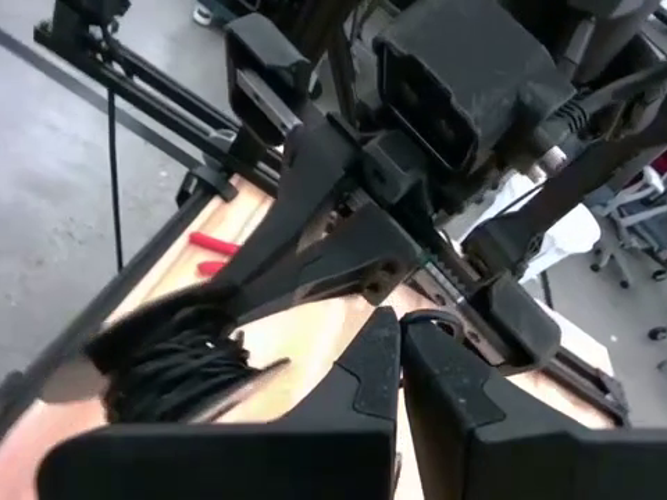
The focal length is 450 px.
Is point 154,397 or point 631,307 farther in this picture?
point 631,307

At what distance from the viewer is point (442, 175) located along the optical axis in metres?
0.16

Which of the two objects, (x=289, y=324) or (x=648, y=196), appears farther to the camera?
(x=648, y=196)

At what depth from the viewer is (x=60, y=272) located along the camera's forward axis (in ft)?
3.88

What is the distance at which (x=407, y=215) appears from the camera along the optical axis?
16.6 cm

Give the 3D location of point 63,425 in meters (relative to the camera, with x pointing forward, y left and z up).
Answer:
(0.332, 0.195, -0.127)

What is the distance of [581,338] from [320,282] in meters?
0.82

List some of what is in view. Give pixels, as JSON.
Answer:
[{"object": "thin strand", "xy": [423, 313]}]

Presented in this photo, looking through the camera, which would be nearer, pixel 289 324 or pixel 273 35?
pixel 273 35

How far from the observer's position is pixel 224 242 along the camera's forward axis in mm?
504

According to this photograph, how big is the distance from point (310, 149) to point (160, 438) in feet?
0.46

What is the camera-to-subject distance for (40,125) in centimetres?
143.6

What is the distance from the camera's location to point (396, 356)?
80 mm

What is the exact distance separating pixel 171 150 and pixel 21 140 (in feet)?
1.45

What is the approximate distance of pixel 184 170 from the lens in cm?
162.7

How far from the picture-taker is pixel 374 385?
2.67 inches

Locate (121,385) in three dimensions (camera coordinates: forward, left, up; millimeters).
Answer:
(124, 57, -37)

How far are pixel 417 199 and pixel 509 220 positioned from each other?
1.435ft
